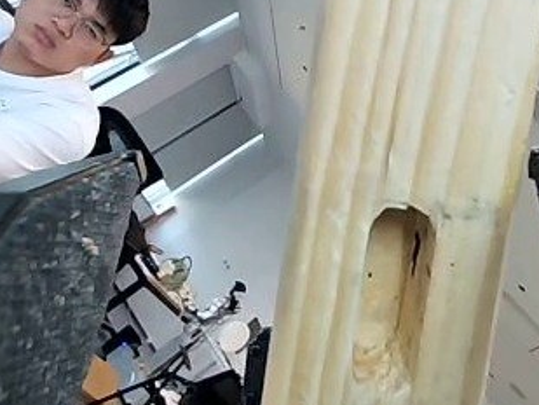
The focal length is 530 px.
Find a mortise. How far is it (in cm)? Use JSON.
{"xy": [400, 240], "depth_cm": 8.7}
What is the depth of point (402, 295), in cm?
8.8
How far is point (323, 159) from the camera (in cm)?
8.3
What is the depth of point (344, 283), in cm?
8.4
